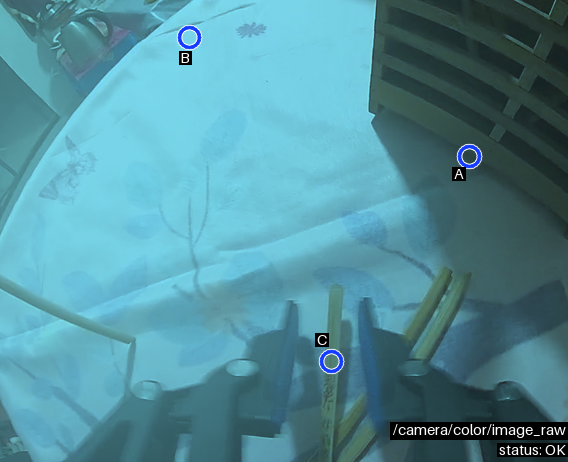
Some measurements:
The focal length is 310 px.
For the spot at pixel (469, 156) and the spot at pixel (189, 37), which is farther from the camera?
spot at pixel (189, 37)
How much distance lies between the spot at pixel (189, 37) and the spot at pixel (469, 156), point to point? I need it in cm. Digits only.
25.9
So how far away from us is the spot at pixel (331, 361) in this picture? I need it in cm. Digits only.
12.3
